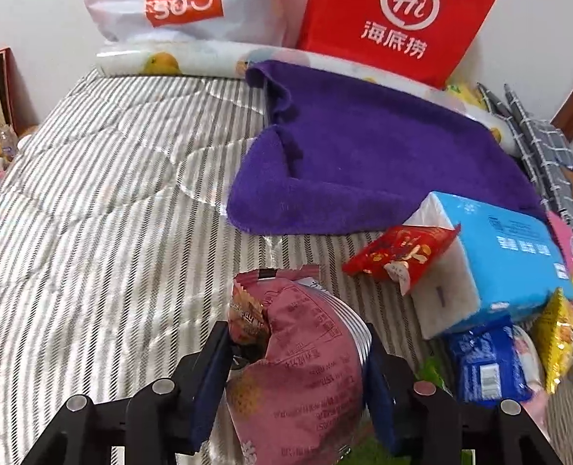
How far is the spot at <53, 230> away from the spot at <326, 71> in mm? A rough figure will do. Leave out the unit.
318
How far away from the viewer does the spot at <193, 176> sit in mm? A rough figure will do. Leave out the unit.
223
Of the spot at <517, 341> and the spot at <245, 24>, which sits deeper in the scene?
spot at <245, 24>
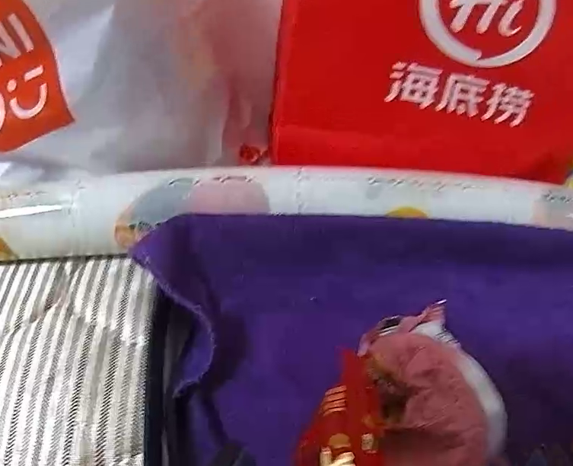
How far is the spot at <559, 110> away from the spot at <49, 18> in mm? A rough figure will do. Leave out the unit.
315
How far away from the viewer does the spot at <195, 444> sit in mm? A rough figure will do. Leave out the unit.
166
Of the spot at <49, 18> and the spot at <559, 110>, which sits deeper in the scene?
spot at <559, 110>
